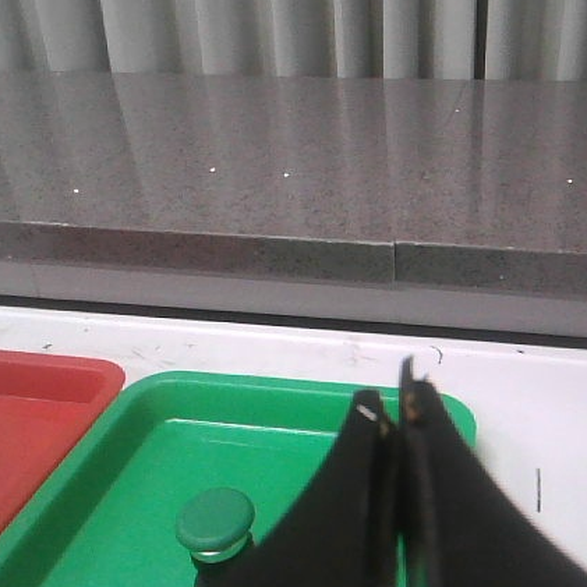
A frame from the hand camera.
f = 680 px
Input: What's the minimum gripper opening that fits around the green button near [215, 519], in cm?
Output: Approximately 3.6 cm
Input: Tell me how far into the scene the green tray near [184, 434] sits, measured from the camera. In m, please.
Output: Approximately 0.504 m
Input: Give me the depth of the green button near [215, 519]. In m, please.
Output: Approximately 0.338 m
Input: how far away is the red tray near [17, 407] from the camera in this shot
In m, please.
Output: Approximately 0.538 m
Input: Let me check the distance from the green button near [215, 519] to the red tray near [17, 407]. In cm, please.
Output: Approximately 28.5 cm
